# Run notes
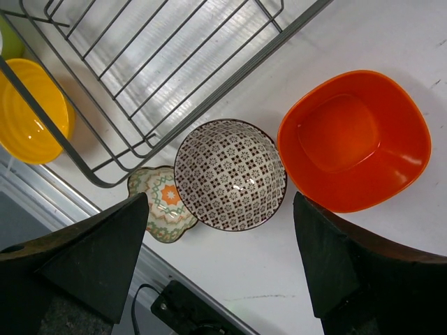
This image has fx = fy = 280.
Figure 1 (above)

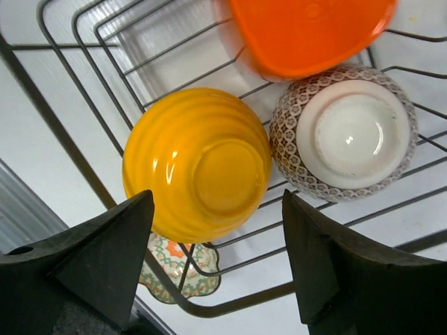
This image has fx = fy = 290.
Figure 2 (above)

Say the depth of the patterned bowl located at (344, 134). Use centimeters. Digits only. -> 18.9
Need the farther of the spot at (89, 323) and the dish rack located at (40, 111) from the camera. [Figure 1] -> dish rack located at (40, 111)
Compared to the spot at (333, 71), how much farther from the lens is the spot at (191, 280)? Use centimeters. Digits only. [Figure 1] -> 11.0
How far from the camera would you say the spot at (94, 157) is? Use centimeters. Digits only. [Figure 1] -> 38.0
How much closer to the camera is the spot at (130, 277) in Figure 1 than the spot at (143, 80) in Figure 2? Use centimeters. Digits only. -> 14.3
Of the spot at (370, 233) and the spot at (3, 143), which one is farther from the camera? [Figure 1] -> spot at (3, 143)
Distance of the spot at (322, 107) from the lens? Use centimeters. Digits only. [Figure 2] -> 19.3
